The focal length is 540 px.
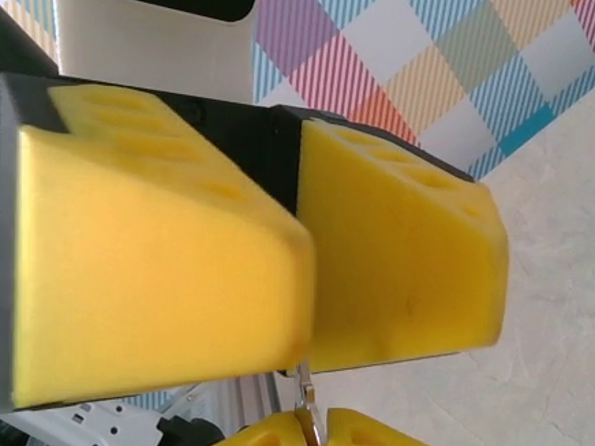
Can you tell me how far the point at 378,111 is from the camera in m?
0.712

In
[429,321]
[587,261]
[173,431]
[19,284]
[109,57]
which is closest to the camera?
[19,284]

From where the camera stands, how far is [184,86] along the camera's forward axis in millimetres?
140

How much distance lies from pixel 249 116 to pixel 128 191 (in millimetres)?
81

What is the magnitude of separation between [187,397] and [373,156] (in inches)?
29.28

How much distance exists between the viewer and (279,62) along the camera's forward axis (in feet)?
2.192

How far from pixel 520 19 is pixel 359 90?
0.233 metres

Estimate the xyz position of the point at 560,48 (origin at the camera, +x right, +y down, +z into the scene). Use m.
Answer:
(0.358, -0.238, 0.726)

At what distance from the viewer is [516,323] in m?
0.484

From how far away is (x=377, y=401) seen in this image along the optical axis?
0.530 meters

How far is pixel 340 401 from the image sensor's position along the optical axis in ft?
1.854

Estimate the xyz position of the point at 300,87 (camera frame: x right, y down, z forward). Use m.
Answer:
(0.005, -0.171, 0.684)

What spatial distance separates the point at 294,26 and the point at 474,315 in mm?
633

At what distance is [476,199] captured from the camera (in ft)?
0.299

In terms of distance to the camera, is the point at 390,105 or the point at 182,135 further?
the point at 390,105

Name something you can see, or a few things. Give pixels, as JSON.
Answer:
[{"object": "key", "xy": [309, 405]}]

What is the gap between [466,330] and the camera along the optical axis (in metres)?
0.077

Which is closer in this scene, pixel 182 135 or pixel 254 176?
pixel 182 135
